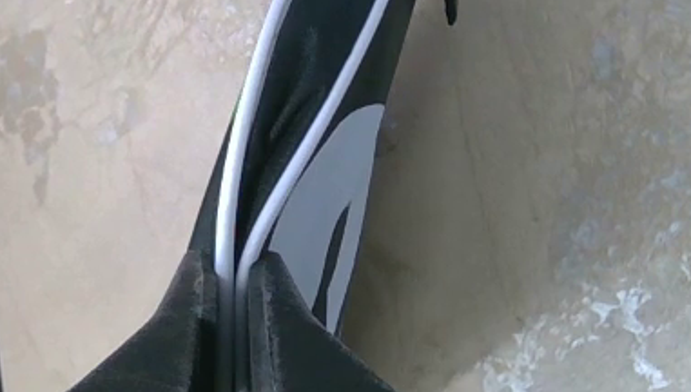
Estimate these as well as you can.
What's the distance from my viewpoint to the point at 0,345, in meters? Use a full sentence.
In camera coordinates, the point at 0,345 has a depth of 0.563 metres.
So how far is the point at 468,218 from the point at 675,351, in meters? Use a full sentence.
In the real scene, the point at 468,218 and the point at 675,351 are separated by 0.096 metres, point to point.
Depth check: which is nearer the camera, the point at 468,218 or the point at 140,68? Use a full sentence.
Comparing the point at 468,218 with the point at 140,68, the nearer to the camera is the point at 468,218.
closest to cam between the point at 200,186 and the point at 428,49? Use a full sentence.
Looking at the point at 200,186 and the point at 428,49, what sits nearer the lens is the point at 428,49.
